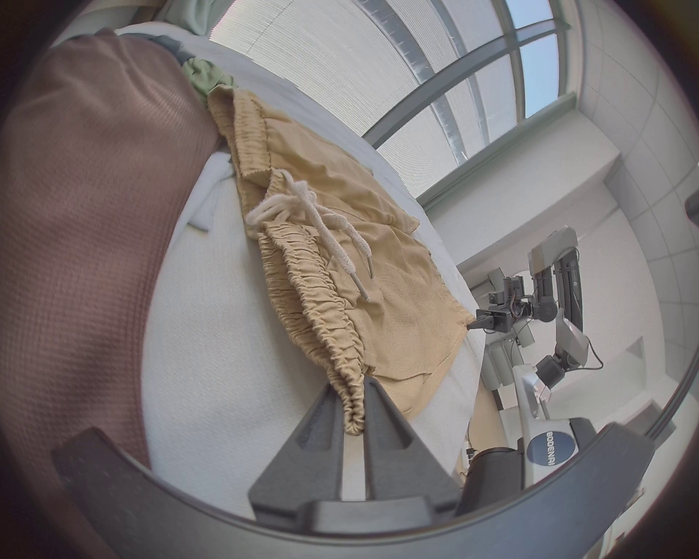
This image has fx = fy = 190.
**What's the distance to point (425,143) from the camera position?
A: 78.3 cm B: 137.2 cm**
B

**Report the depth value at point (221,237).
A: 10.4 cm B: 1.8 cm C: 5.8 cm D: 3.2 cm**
A

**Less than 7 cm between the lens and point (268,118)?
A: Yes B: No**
B

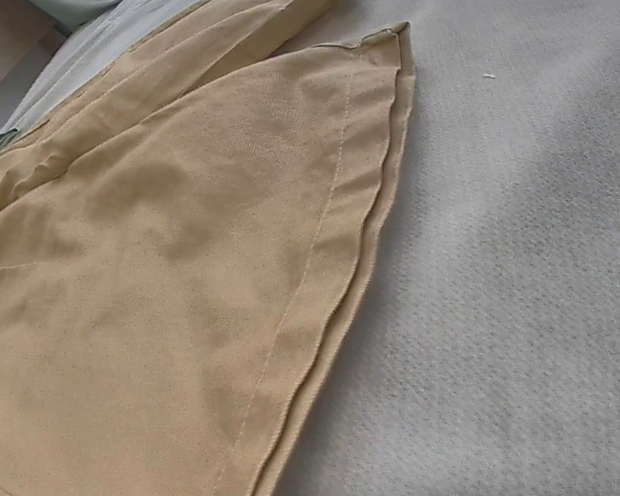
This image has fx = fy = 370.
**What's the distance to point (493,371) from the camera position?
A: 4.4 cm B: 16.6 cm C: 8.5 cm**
C

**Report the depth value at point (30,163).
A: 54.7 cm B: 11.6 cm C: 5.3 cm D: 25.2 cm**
D

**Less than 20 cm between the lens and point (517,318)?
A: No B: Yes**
B

